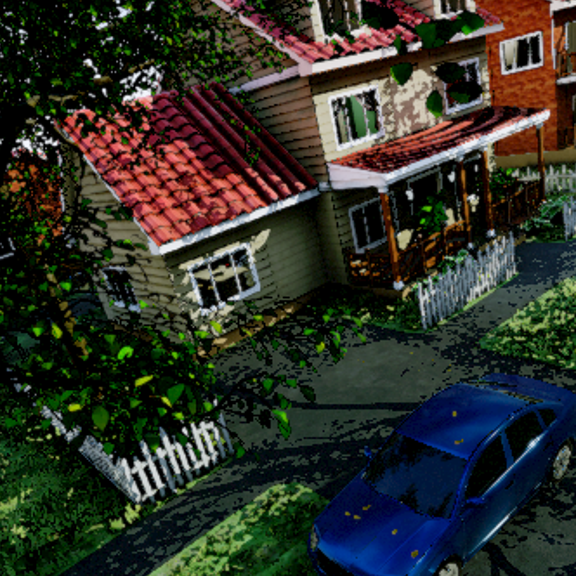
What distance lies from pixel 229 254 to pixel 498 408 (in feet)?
30.2

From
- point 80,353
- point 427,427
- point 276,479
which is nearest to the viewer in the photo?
point 80,353

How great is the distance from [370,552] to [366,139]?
12.8 metres

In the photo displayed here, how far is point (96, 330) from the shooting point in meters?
2.86

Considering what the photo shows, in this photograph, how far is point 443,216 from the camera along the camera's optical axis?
16259mm

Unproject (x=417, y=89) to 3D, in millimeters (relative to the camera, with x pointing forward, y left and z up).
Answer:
(17773, -3898, 5876)

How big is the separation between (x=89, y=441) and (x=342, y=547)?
568cm

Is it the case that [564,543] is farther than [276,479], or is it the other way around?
[276,479]

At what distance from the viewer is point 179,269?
556 inches

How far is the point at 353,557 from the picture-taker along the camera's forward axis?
619 cm

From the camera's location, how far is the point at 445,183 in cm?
1907

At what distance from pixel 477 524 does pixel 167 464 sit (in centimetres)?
598

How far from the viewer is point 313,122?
610 inches

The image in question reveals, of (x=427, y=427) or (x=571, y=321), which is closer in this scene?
(x=427, y=427)

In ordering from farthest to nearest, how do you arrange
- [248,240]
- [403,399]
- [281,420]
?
[248,240] → [403,399] → [281,420]

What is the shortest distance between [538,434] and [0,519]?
29.6ft

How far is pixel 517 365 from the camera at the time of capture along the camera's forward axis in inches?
433

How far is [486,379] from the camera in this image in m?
8.88

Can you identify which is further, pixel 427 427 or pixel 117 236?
pixel 117 236

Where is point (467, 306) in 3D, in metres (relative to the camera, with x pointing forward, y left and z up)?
(14.32, -4.58, -0.54)

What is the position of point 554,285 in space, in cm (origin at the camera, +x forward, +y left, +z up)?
(1430, -673, -2)

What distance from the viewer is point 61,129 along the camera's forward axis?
14979 millimetres

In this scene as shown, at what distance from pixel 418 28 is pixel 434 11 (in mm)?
18545
